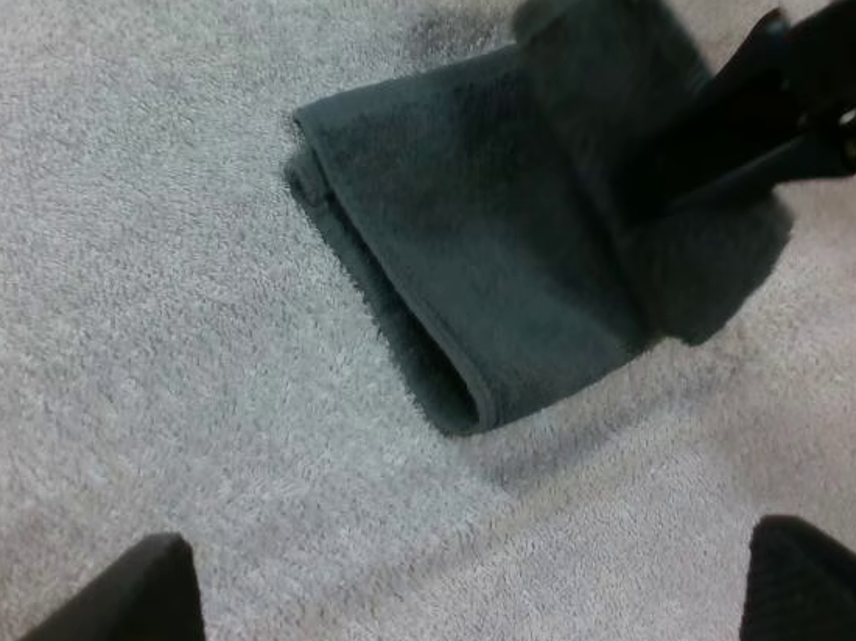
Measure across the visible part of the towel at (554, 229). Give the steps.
True size ≈ 13.5 cm
Edges: (466, 62), (625, 363)
Apparent size = √((625 − 466)² + (363 − 62)²) = 340 px
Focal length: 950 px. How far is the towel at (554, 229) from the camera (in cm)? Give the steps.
Distance = focal length × true size / apparent size = 950 × 13.5 / 340 = 37.7 cm
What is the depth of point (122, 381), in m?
0.296
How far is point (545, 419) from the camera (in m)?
0.360
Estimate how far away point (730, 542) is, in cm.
38.3
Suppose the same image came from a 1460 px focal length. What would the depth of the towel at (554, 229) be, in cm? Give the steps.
Distance = focal length × true size / apparent size = 1460 × 13.5 / 340 = 58.0 cm
